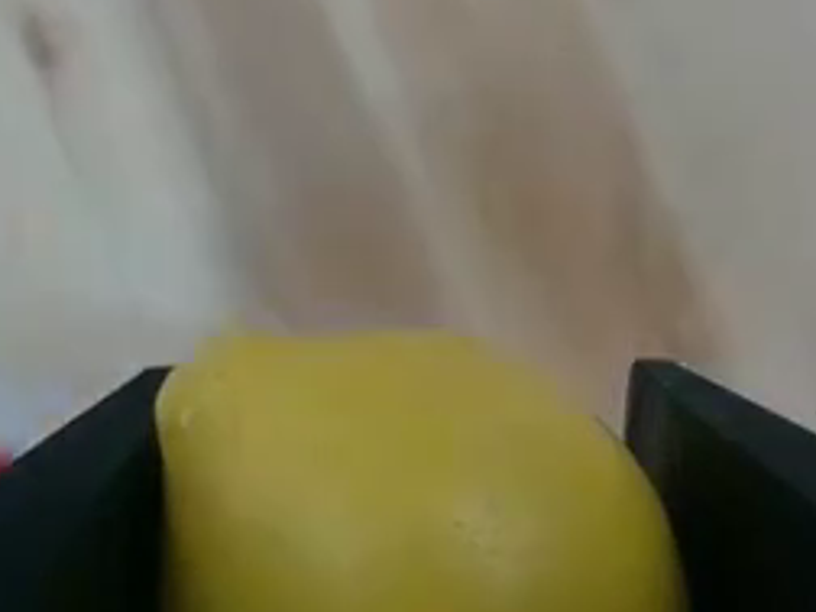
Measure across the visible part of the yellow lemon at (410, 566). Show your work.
Actual size ≈ 4.1 cm
Edge pixels: (163, 566), (678, 566)
Size in pixels = 678 − 163 = 515 px
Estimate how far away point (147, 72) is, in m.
0.21
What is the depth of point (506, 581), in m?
0.07
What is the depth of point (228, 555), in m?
0.08
